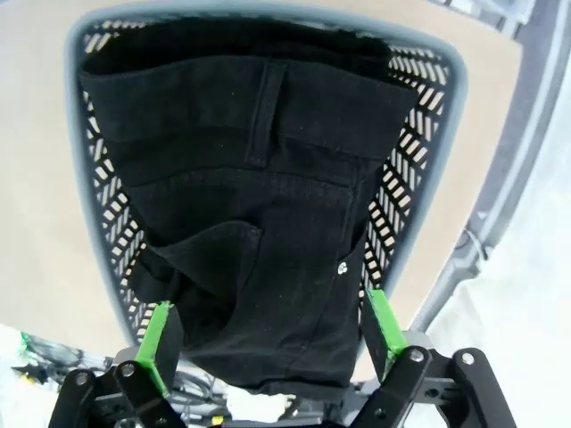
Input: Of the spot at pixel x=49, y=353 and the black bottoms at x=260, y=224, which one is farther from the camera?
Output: spot at pixel x=49, y=353
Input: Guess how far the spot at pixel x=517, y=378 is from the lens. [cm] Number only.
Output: 110.3
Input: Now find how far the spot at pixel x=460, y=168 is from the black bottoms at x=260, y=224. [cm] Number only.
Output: 24.9
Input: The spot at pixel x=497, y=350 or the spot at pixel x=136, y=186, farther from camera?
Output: spot at pixel x=497, y=350
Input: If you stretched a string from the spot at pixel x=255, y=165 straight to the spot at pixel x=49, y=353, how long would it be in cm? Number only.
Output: 105.7
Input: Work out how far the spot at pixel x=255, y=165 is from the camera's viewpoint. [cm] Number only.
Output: 17.1
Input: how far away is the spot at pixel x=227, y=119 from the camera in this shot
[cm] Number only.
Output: 16.0
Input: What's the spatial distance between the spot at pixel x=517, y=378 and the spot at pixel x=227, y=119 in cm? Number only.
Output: 165.6
